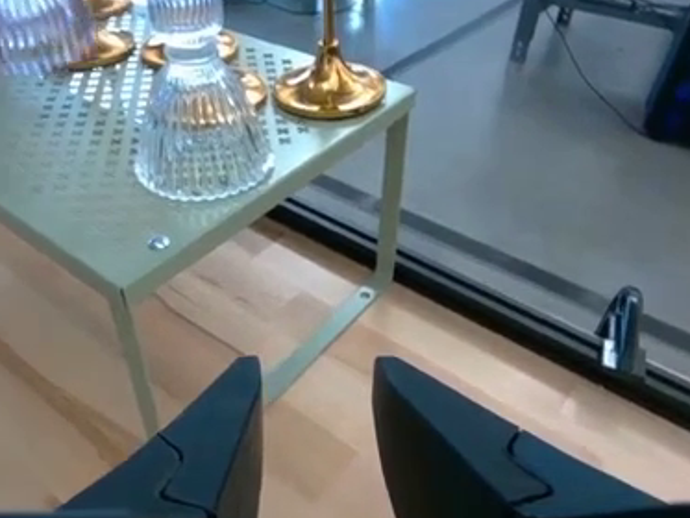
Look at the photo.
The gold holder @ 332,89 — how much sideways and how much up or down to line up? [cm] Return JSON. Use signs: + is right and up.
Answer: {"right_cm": 2.2, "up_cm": 4.1}
